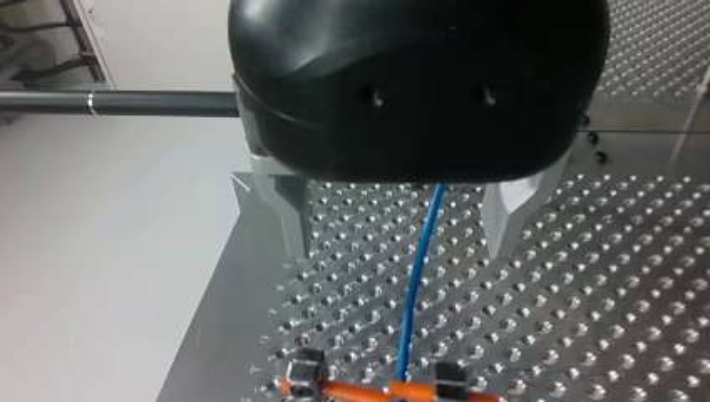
### The spot at pixel 42,164 and the spot at pixel 360,226: which is further from the camera?
The spot at pixel 42,164

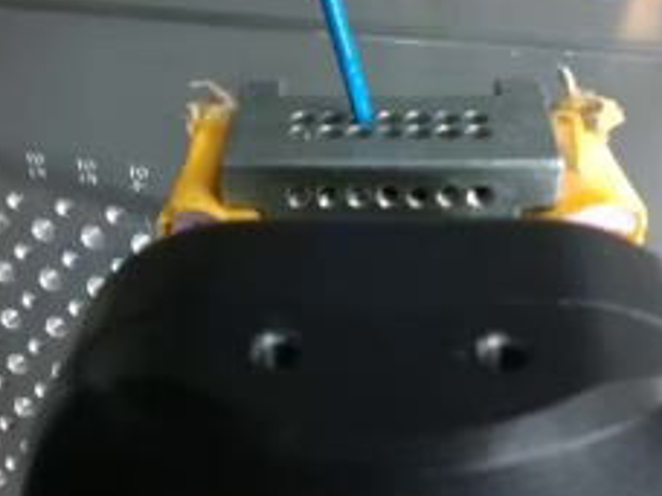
### The spot at pixel 190,210 and the spot at pixel 184,250: which is further from the camera?
The spot at pixel 190,210

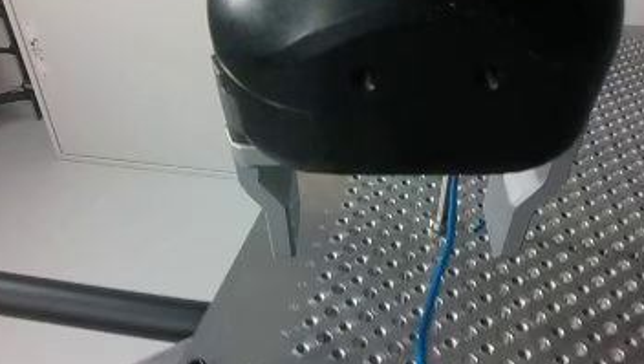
### The table near 619,324 and the spot at pixel 130,178: which is further from the camera?
The spot at pixel 130,178

